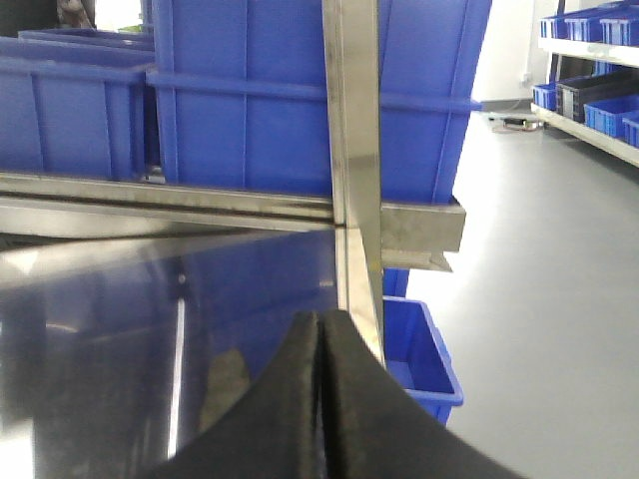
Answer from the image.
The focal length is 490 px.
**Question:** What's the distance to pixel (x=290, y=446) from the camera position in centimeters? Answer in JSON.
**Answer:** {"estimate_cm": 6.5}

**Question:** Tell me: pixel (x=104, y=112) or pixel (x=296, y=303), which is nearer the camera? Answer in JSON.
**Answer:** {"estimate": "pixel (x=296, y=303)"}

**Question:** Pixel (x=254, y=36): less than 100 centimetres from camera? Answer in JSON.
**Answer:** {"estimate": true}

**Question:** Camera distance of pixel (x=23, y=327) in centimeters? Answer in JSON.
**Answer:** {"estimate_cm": 47.4}

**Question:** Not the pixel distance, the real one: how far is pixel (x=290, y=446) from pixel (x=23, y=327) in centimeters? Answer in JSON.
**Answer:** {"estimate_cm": 49.9}

